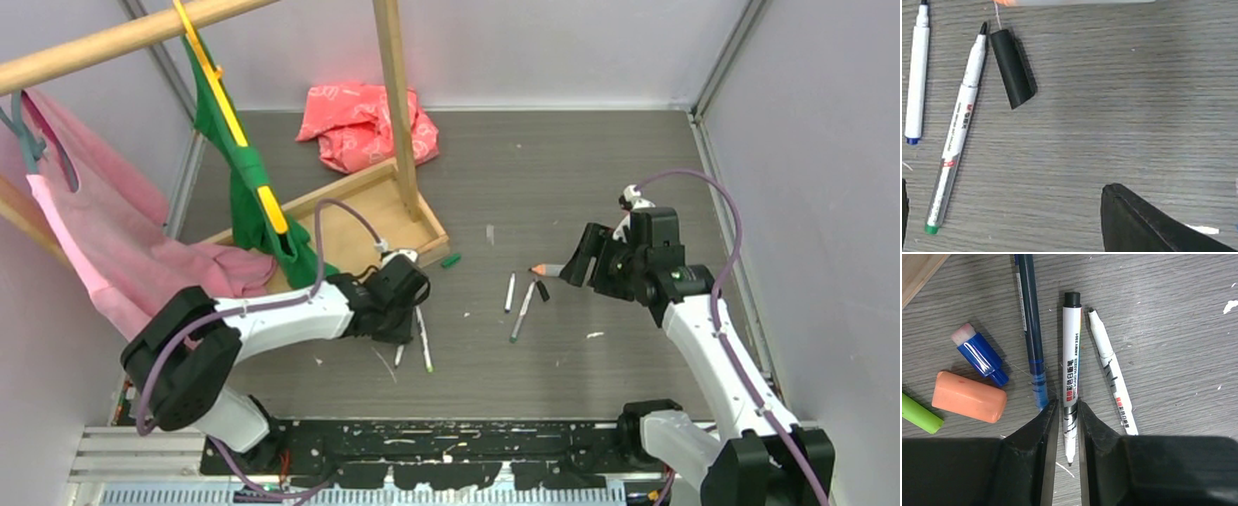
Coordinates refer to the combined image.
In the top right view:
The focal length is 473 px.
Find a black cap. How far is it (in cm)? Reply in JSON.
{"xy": [1014, 68], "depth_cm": 24.9}
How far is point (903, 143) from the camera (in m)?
0.300
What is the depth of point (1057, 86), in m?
0.250
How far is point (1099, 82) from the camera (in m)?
0.241
